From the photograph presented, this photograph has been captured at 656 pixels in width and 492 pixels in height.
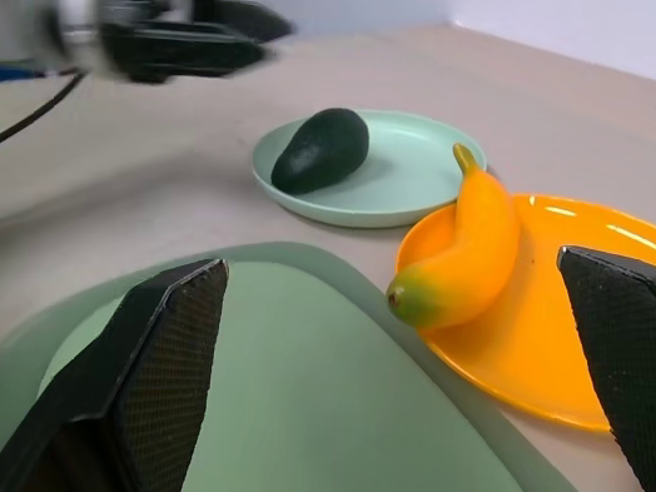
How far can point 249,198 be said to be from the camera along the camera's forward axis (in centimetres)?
38.1

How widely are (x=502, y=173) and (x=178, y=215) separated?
264 millimetres

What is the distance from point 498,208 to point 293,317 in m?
0.14

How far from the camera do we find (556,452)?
0.678 ft

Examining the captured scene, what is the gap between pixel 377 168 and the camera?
0.42 meters

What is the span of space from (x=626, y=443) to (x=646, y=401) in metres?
0.01

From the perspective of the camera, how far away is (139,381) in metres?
0.06

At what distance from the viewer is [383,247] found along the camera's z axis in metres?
0.33

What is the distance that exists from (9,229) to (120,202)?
0.247ft

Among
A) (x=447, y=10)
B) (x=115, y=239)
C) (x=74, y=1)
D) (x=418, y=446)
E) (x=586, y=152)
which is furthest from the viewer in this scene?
(x=447, y=10)

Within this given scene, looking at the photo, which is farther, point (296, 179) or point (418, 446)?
point (296, 179)

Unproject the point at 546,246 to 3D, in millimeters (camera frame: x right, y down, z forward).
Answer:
(142, 0, 317)

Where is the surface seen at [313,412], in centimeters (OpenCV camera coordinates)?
(-0.6, 7.5, 22.5)

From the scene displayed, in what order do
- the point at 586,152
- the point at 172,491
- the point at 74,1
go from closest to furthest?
the point at 172,491 → the point at 74,1 → the point at 586,152

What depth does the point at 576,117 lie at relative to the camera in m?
0.51

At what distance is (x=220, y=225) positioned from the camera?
35.3 centimetres

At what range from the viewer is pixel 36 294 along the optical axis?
11.79 inches

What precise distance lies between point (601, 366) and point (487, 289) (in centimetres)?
17.2

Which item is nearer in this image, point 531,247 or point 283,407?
point 283,407

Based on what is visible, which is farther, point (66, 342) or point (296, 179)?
point (296, 179)

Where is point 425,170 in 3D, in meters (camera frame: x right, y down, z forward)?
(0.080, -0.062, 0.407)

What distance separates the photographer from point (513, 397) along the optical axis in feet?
0.72

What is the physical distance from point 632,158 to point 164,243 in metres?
0.40
